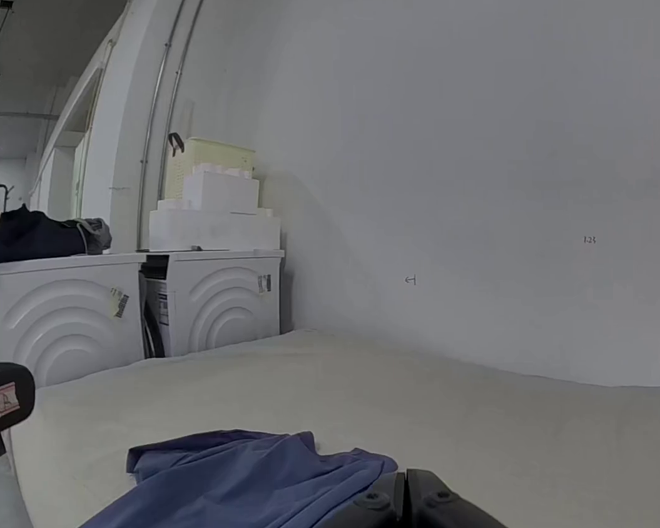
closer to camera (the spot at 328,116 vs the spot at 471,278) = spot at 471,278
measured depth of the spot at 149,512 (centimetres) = 37.5
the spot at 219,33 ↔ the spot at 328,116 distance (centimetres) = 127.8
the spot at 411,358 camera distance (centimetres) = 112.0
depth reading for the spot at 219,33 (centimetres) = 210.2
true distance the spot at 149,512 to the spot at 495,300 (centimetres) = 114.0
